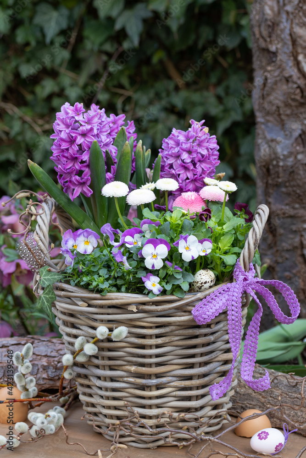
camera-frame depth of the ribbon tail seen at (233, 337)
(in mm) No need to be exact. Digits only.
760
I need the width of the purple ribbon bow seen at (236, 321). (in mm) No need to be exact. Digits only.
127
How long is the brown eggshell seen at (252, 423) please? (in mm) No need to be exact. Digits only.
48
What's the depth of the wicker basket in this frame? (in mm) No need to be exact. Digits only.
759
